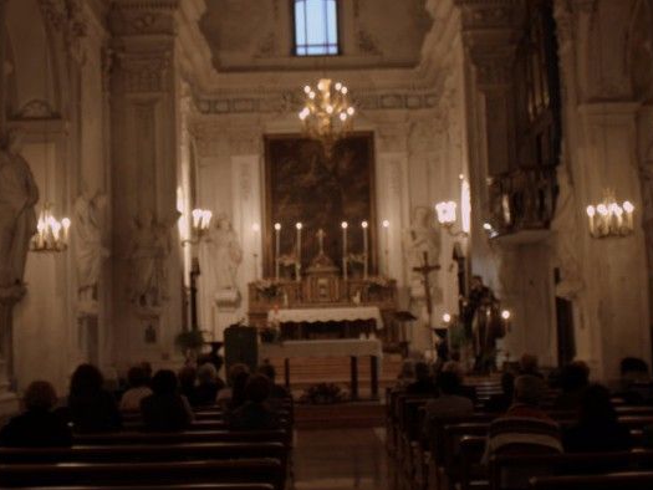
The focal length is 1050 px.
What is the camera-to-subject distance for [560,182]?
16756mm

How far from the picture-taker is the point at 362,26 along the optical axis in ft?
93.3

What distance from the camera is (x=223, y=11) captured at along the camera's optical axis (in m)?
28.1

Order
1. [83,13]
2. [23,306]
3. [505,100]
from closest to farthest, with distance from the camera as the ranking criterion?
[23,306]
[83,13]
[505,100]

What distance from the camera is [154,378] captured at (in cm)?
793

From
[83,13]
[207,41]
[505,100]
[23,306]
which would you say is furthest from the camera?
[207,41]

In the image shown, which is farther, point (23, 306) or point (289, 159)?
point (289, 159)

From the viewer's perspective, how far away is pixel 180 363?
64.6 feet

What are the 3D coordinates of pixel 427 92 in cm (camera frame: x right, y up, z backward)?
(270, 409, -2830)

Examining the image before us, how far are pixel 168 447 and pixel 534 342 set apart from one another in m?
14.1

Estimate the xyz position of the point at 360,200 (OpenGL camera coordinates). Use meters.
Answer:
(0.89, 1.18, -28.11)

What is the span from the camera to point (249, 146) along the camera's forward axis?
2792cm

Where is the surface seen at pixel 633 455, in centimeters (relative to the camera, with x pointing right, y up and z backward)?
(160, -110, -549)

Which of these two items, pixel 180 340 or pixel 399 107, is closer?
pixel 180 340

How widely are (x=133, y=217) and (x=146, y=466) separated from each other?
1480cm

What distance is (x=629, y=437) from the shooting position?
20.2ft

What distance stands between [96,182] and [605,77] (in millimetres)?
8808

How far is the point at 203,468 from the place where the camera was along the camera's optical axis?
5359mm

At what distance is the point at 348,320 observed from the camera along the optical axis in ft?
82.1

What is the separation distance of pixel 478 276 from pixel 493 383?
6.02 m

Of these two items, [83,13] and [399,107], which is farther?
[399,107]

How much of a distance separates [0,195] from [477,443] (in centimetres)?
684

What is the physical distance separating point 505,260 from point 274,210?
957 cm
